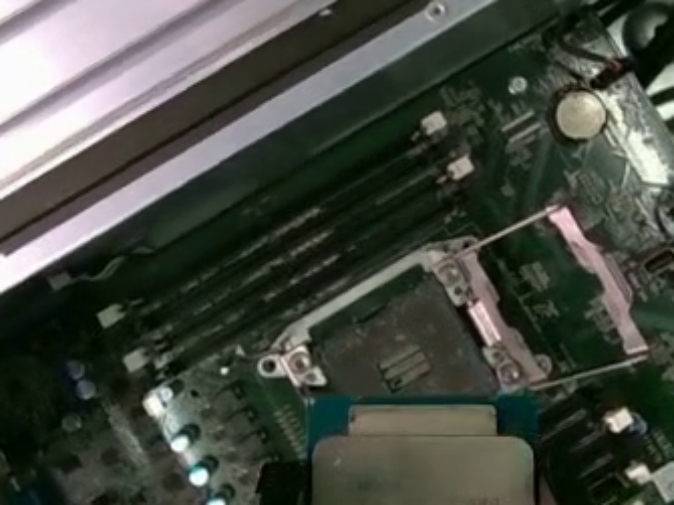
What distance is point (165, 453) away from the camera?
335 millimetres

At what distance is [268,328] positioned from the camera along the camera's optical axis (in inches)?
13.01

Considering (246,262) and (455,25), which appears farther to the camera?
(246,262)

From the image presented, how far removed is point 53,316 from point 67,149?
74 mm

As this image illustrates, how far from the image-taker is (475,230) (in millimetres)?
325

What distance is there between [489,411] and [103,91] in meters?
0.259

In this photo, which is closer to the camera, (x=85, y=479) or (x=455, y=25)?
(x=455, y=25)

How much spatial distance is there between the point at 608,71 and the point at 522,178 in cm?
5.5

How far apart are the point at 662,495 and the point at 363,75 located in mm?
236

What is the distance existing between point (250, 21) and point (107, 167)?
0.191 m

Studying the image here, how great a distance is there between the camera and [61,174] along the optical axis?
181mm

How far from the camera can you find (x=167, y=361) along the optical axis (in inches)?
12.90

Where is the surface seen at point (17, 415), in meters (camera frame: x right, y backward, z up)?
(-0.130, -0.338, -0.066)

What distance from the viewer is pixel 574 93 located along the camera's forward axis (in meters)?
0.316

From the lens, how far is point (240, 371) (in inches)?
13.07

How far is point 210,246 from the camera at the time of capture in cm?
33.0

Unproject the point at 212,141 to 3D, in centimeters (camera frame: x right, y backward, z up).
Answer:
(-2.8, -18.0, 2.5)

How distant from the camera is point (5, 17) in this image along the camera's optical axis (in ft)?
1.171

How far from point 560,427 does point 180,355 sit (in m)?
0.155

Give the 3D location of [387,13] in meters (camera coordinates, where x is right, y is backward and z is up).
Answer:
(0.011, -0.176, 0.054)
